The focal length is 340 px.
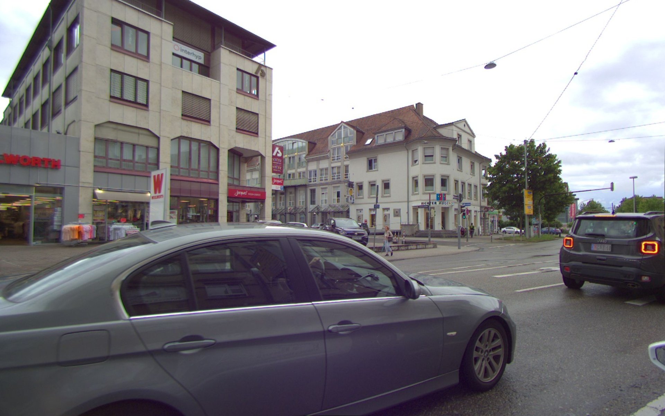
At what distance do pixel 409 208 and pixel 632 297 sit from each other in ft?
117

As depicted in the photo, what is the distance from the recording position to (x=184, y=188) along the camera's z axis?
76.6ft

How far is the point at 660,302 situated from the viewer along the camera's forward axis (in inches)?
237

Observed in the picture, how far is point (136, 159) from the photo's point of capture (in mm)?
21462

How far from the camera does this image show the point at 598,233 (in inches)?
264

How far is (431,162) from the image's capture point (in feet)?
131

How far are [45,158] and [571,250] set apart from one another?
2287 cm

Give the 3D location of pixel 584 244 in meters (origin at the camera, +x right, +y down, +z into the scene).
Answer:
(5.07, 0.66, 6.93)

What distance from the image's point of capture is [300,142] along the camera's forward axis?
56367 mm

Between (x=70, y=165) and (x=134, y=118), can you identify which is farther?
(x=134, y=118)

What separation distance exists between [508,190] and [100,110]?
3820cm

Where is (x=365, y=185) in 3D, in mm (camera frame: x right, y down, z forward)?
(4082, -3271, 46218)

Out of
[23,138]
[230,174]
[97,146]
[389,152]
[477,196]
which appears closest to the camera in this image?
[23,138]

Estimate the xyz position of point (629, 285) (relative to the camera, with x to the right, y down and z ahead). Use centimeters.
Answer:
(571, 140, 662)

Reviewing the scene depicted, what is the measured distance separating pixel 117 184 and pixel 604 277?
22.9 metres

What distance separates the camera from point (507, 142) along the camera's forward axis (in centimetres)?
3856

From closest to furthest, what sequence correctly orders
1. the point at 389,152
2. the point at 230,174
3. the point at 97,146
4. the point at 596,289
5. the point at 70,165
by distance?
the point at 596,289 < the point at 70,165 < the point at 97,146 < the point at 230,174 < the point at 389,152

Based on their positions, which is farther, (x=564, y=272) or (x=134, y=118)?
(x=134, y=118)

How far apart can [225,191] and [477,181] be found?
39.2 meters

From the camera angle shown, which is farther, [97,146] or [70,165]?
[97,146]

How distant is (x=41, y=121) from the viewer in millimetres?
26168

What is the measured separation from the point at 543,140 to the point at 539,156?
6.18 feet

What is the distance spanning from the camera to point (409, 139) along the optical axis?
135 ft
